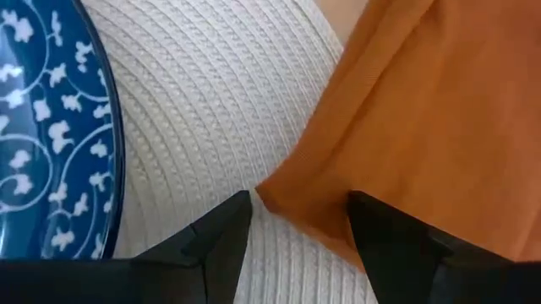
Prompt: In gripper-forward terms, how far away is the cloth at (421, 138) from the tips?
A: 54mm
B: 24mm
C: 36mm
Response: B

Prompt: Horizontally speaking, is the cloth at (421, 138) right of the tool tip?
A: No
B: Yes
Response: B

